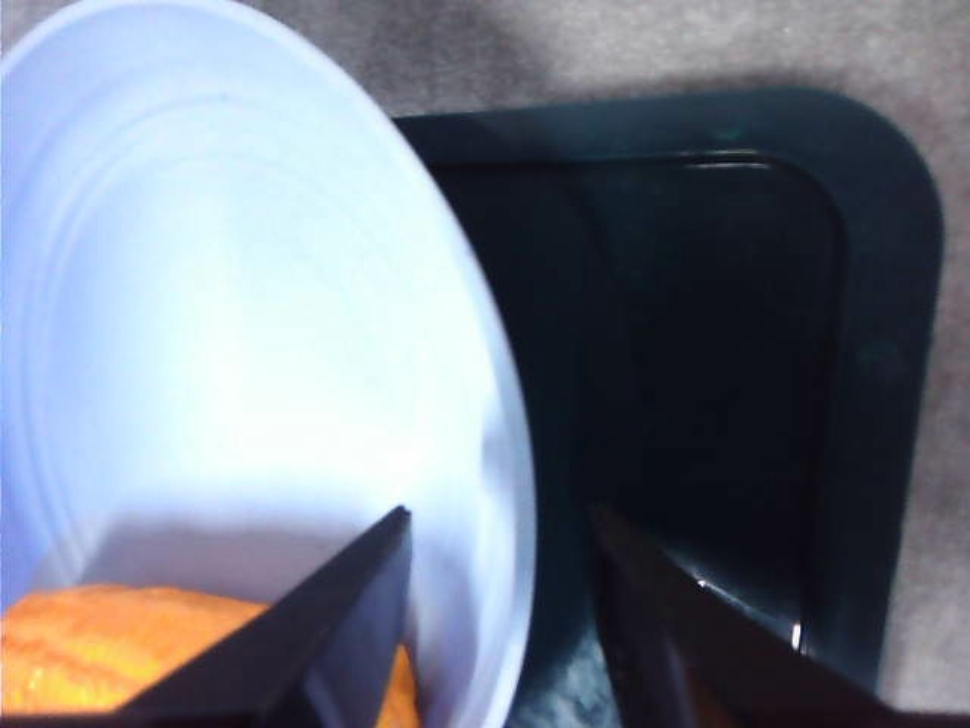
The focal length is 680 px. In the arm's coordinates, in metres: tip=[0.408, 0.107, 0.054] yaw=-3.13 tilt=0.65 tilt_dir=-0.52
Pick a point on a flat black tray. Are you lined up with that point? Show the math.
Flat black tray: pixel (713, 304)
Going straight down, the gripper lands at: (504, 525)
Gap right in the picture ≈ 0.031 m
Gap up in the picture ≈ 0.041 m
Picture right, in the arm's axes = (cos(yaw), sin(yaw)) = (cos(-3.13), sin(-3.13)) = (-1.000, -0.012)
Picture up, in the arm's axes = (-sin(yaw), cos(yaw)) = (0.012, -1.000)
Move = gap right * picture right + gap up * picture up = 0.031 * (-1.000, -0.012) + 0.041 * (0.012, -1.000) = (-0.031, -0.041) m
New position = tip + move = (0.408, 0.107) + (-0.031, -0.041) = (0.377, 0.066) m
Distance to move = sqrt((-0.031)^2 + (-0.041)^2) = 0.051 m
Lined up (within 0.02 m)? 0.051 >= 0.02, so no
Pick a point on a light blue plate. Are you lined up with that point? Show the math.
Light blue plate: pixel (229, 304)
Going straight down, the gripper lands at: (504, 525)
Gap right in the picture ≈ -0.087 m
Gap up in the picture ≈ 0.040 m
Picture right, in the arm's axes = (cos(yaw), sin(yaw)) = (cos(-3.13), sin(-3.13)) = (-1.000, -0.012)
Picture up, in the arm's axes = (-sin(yaw), cos(yaw)) = (0.012, -1.000)
Move = gap right * picture right + gap up * picture up = -0.087 * (-1.000, -0.012) + 0.040 * (0.012, -1.000) = (0.087, -0.039) m
New position = tip + move = (0.408, 0.107) + (0.087, -0.039) = (0.495, 0.068) m
Distance to move = sqrt(0.087^2 + (-0.039)^2) = 0.095 m
Lined up (within 0.02 m)? 0.095 >= 0.02, so no
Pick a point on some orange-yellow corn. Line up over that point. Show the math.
Orange-yellow corn: pixel (106, 645)
Going straight down, the gripper lands at: (504, 525)
Gap right in the picture ≈ -0.083 m
Gap up in the picture ≈ -0.034 m
Picture right, in the arm's axes = (cos(yaw), sin(yaw)) = (cos(-3.13), sin(-3.13)) = (-1.000, -0.012)
Picture up, in the arm's axes = (-sin(yaw), cos(yaw)) = (0.012, -1.000)
Move = gap right * picture right + gap up * picture up = -0.083 * (-1.000, -0.012) + (-0.034) * (0.012, -1.000) = (0.083, 0.035) m
New position = tip + move = (0.408, 0.107) + (0.083, 0.035) = (0.491, 0.142) m
Distance to move = sqrt(0.083^2 + 0.035^2) = 0.090 m
Lined up to begin with (within 0.02 m)? 0.090 >= 0.02, so no
